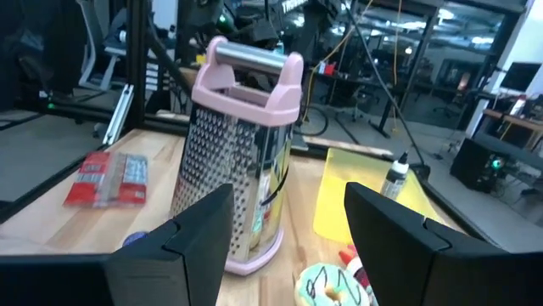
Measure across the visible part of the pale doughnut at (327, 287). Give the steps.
Real size ≈ 7.3 cm
Edges: (296, 284), (359, 284)
Apparent size = 359 - 296 = 63 px
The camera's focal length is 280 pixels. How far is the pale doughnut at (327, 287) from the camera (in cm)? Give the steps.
Distance = focal length × real size / apparent size = 280 × 7.3 / 63 = 32.4 cm
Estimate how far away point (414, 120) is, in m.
4.962
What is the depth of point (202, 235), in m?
0.069
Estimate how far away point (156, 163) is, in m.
0.548
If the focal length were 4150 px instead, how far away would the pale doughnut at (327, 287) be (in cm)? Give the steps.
Distance = focal length × real size / apparent size = 4150 × 7.3 / 63 = 480.9 cm
